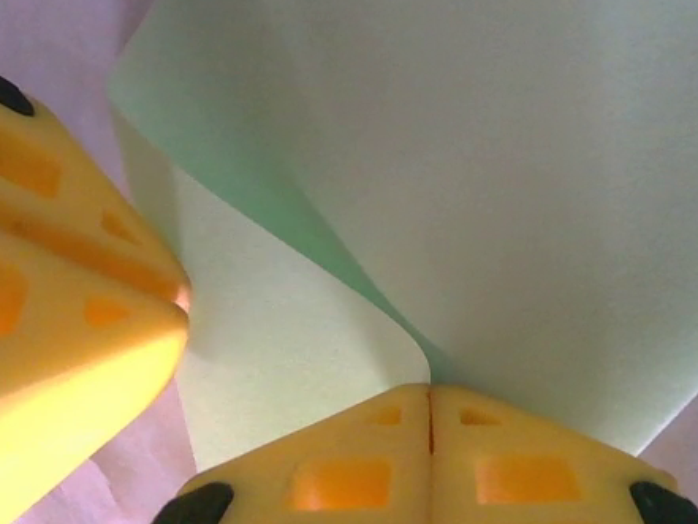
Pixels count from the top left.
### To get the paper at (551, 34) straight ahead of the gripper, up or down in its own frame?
Shift up.

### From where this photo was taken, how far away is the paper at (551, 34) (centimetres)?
Roughly 7.6 centimetres.

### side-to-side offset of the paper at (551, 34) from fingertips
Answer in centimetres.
Just about 1.5 centimetres right.

